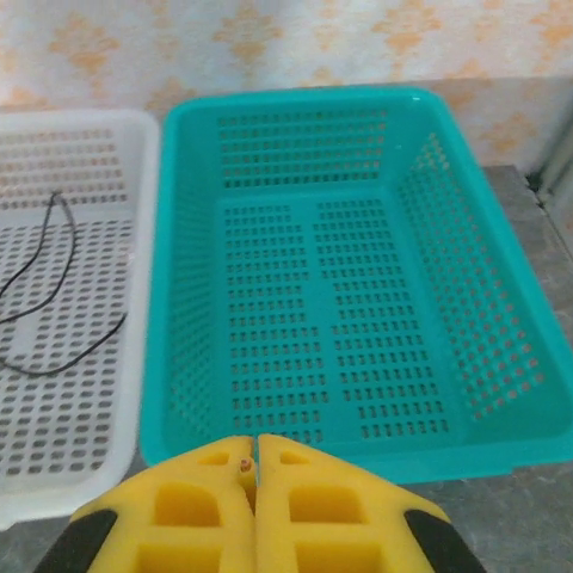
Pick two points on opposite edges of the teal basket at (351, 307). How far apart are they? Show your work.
True size ≈ 26.4 cm
Opposite edges: (152, 266), (543, 295)
Size in the image = sqrt((543 - 152)^2 + (295 - 266)^2) = 392 px
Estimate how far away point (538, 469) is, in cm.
34.6
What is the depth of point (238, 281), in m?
0.45
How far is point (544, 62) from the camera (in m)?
0.45
